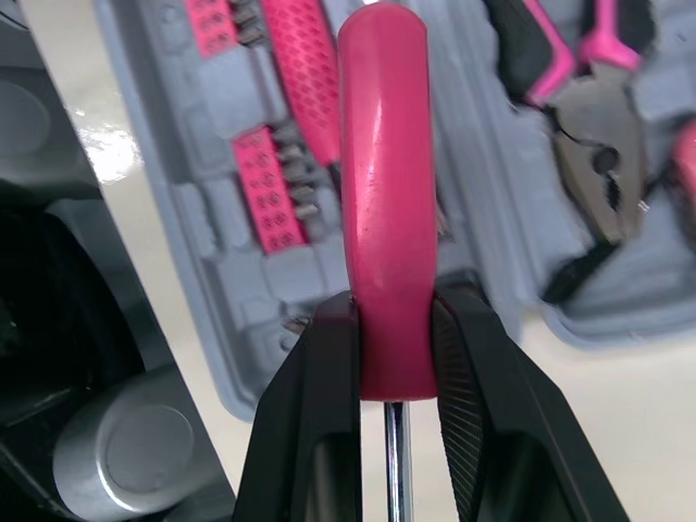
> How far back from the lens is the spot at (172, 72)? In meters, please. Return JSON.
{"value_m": 0.175}
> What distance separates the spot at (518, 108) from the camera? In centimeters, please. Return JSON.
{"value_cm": 14.5}
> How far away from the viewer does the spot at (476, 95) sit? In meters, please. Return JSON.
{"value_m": 0.146}
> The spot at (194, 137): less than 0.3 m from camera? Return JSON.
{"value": true}
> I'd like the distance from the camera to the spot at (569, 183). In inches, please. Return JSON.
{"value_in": 5.7}
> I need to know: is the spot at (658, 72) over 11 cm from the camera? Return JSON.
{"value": true}
